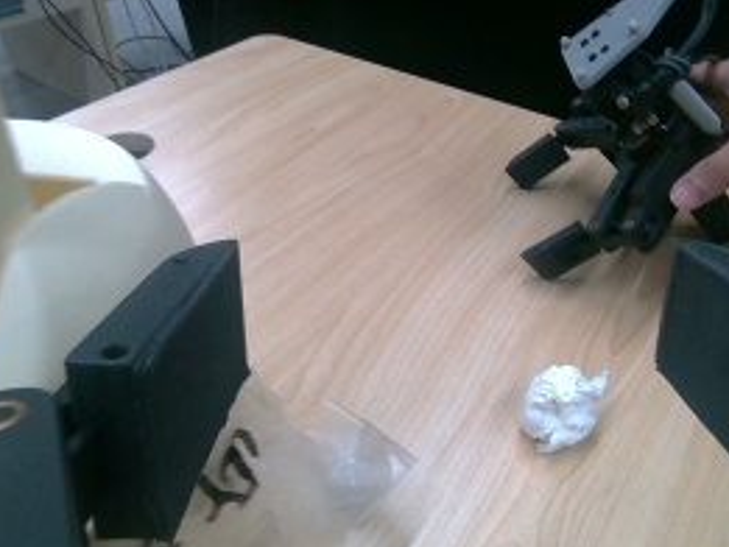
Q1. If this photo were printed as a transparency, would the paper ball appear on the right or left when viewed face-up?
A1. Right

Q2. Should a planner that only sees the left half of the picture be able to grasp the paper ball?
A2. No

